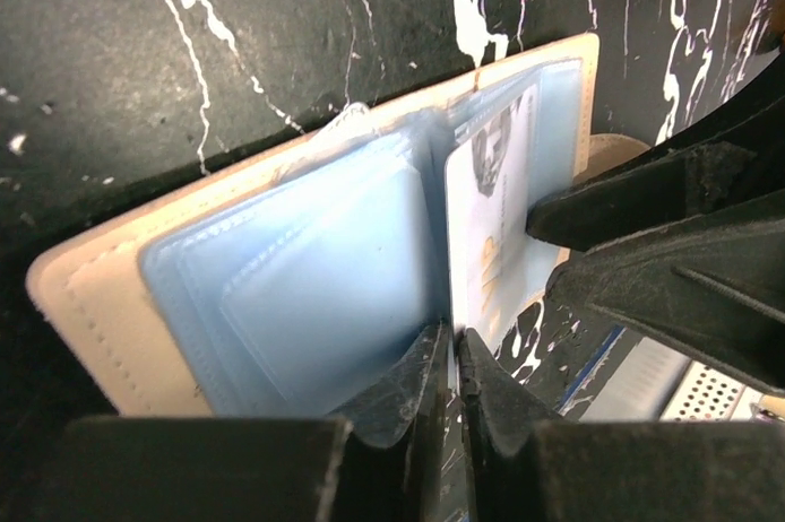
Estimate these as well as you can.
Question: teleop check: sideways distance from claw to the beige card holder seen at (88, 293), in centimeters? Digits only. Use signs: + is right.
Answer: -5.3

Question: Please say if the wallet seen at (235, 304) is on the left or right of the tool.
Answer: left

